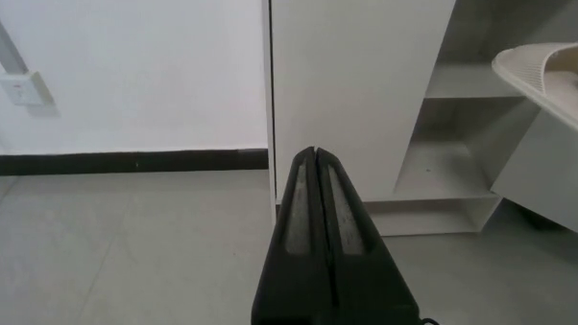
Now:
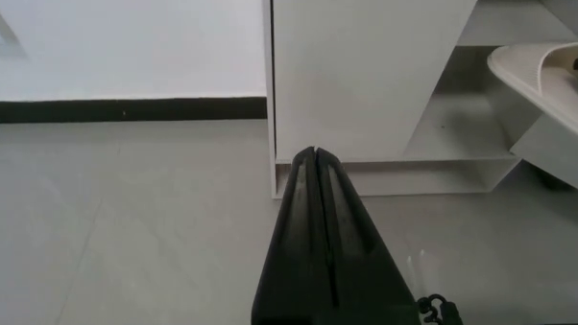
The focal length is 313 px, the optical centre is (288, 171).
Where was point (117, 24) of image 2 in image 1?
[140, 87]
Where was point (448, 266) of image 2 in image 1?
[446, 304]
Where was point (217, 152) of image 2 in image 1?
[222, 199]
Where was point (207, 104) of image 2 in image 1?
[214, 156]
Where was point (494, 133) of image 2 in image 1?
[475, 175]
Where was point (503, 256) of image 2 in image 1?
[499, 293]
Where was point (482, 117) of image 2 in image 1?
[463, 161]
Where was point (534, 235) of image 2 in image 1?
[527, 272]
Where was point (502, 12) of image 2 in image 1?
[465, 72]
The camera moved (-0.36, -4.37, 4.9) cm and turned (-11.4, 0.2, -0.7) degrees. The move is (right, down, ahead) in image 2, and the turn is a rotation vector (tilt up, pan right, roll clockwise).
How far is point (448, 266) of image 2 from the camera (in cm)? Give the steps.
Match in image 1: (446, 304)
Lens distortion: small
Corrected for the turn = (446, 304) rotated by (11.4, -0.2, 0.7) degrees = (434, 237)
Parallax in y = 237 − 266 = -29 px
Pixels from centre = 237 − 171 = 66 px
Depth = (focal length × move down − pixels from centre × move ahead) / parallax = (313 × (-4.37) − 66 × 4.9) / (-29) = (-1367.81 − 323.4) / (-29) = -1691.21 / (-29) = 58.3 cm
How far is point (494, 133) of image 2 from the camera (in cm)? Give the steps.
Match in image 1: (475, 175)
Lens distortion: small
Corrected for the turn = (475, 175) rotated by (11.4, -0.2, 0.7) degrees = (477, 114)
Parallax in y = 114 − 133 = -19 px
Pixels from centre = 114 − 171 = -57 px
Depth = (focal length × move down − pixels from centre × move ahead) / parallax = (313 × (-4.37) − (-57) × 4.9) / (-19) = (-1367.81 − (-279.3)) / (-19) = -1088.51 / (-19) = 57.3 cm
